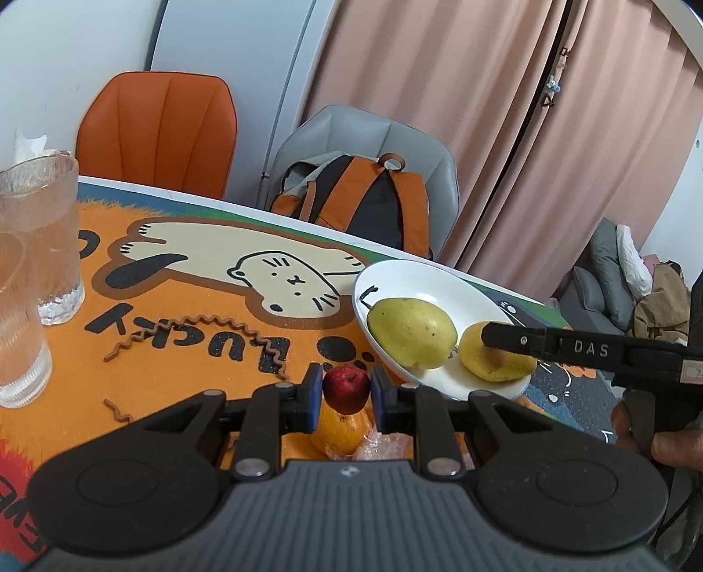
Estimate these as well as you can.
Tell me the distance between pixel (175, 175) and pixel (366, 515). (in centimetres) Straight line: 100 centimetres.
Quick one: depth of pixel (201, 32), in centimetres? About 68 centimetres.
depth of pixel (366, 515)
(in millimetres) The camera is 46 millimetres from pixel (366, 515).
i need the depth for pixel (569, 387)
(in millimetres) It's about 360 millimetres away.
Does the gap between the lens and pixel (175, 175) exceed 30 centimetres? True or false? true
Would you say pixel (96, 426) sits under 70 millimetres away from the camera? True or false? false
